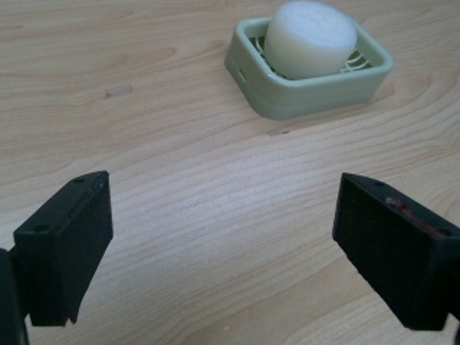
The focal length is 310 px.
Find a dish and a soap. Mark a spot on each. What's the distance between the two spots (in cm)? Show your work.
Dish: pixel (321, 94), depth ≈ 23.6 cm
Soap: pixel (311, 38), depth ≈ 22.1 cm
Difference in the image plane ≈ 3.9 cm
Depth difference = 23.6 - 22.1 = 1.5 cm
Distance = √(difference in the image plane² + depth difference²) = √(3.9² + 1.5²) = 4.2 cm
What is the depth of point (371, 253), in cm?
8.1
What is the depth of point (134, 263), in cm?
17.0
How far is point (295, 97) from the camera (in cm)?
22.8
